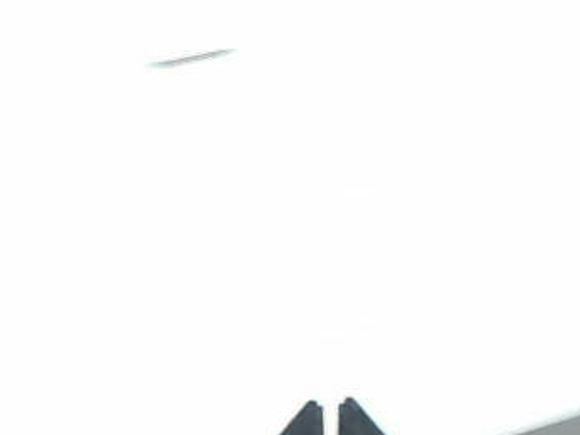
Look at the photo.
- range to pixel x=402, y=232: 757 mm
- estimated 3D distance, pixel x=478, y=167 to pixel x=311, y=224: 180 mm
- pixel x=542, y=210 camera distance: 786 mm
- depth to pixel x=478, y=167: 763 mm
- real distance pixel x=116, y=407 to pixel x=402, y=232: 323 mm
